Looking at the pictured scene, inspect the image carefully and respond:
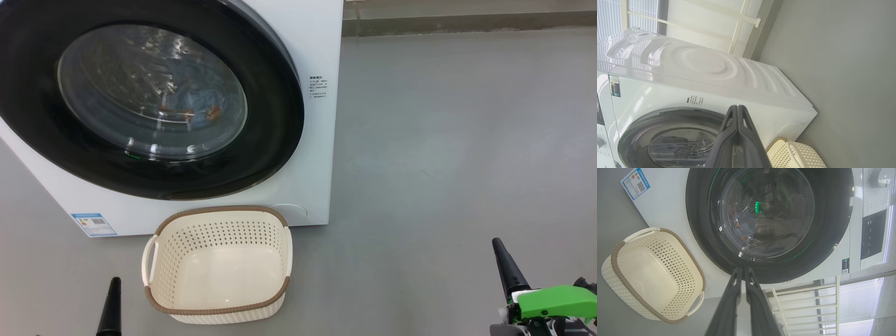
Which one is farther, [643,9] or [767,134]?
[643,9]

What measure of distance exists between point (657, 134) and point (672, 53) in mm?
320

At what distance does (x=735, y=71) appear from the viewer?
2.112 feet

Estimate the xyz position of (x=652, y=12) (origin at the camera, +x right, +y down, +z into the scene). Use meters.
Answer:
(-0.768, -0.586, 1.138)

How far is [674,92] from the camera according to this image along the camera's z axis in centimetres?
39.1

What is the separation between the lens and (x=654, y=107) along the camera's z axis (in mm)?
398

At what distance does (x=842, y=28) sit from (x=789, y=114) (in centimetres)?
39.4

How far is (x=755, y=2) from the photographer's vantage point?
4.188ft

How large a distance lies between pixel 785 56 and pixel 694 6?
842mm

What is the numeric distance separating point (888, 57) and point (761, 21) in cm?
94.7

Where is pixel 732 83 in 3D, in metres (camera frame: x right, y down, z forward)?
(-0.054, -0.001, 0.526)

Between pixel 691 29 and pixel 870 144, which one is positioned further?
pixel 691 29

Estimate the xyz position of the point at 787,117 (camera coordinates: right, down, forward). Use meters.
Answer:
(0.154, 0.125, 0.538)

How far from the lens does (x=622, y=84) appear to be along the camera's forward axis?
346 mm

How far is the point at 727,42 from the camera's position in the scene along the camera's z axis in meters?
1.361

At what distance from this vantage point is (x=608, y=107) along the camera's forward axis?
0.369 metres

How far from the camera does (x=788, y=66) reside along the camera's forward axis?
2.835ft

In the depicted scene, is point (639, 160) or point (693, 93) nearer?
point (693, 93)

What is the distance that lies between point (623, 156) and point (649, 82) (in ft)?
1.029

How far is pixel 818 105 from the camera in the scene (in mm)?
601

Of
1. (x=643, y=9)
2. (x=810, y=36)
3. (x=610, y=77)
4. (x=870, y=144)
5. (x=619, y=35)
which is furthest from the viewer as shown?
(x=643, y=9)

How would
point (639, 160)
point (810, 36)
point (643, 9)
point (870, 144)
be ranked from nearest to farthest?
point (870, 144)
point (639, 160)
point (810, 36)
point (643, 9)

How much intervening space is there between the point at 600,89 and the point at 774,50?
96.4 cm
